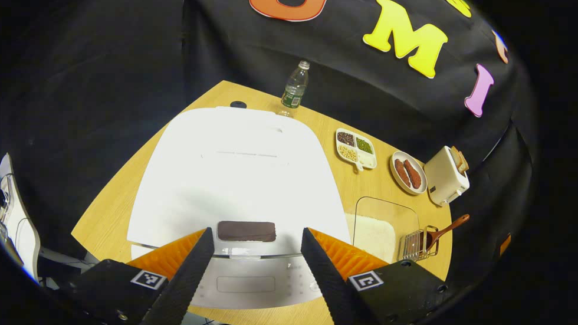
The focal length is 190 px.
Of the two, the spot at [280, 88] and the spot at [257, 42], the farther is the spot at [280, 88].
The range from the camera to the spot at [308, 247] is 5 inches.
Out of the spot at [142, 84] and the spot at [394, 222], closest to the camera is the spot at [394, 222].
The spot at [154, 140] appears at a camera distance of 14 inches.
